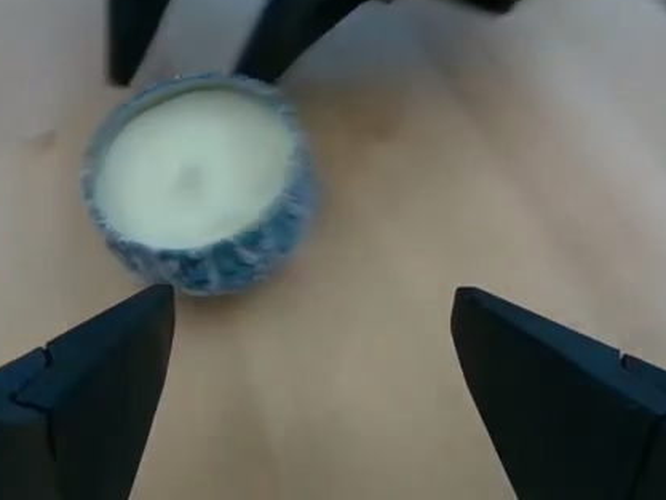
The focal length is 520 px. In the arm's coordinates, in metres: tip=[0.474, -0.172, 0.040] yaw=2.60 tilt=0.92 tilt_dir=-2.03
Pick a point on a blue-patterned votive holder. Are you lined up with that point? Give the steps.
Blue-patterned votive holder: pixel (221, 267)
Going straight down, the gripper lands at: (315, 360)
Offset right in the picture: about -0.022 m
Offset up in the picture: about 0.016 m
Picture right, in the arm's axes = (cos(yaw), sin(yaw)) = (cos(2.60), sin(2.60)) = (-0.857, 0.516)
Picture up, in the arm's axes = (-sin(yaw), cos(yaw)) = (-0.516, -0.857)
Move = offset right * picture right + offset up * picture up = -0.022 * (-0.857, 0.516) + 0.016 * (-0.516, -0.857) = (0.011, -0.025) m
Target = tip + move = (0.474, -0.172) + (0.011, -0.025) = (0.485, -0.197) m
Length of the move = sqrt(0.011^2 + (-0.025)^2) = 0.027 m
Lined up (within 0.02 m)? 0.027 >= 0.02, so no
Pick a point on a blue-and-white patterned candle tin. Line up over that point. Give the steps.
Blue-and-white patterned candle tin: pixel (197, 165)
Going straight down, the gripper lands at: (315, 360)
Offset right in the picture: about -0.029 m
Offset up in the picture: about 0.044 m
Picture right, in the arm's axes = (cos(yaw), sin(yaw)) = (cos(2.60), sin(2.60)) = (-0.857, 0.516)
Picture up, in the arm's axes = (-sin(yaw), cos(yaw)) = (-0.516, -0.857)
Move = offset right * picture right + offset up * picture up = -0.029 * (-0.857, 0.516) + 0.044 * (-0.516, -0.857) = (0.002, -0.053) m
Target = tip + move = (0.474, -0.172) + (0.002, -0.053) = (0.476, -0.225) m
Length of the move = sqrt(0.002^2 + (-0.053)^2) = 0.053 m
Lined up before moving (within 0.02 m)? 0.053 >= 0.02, so no
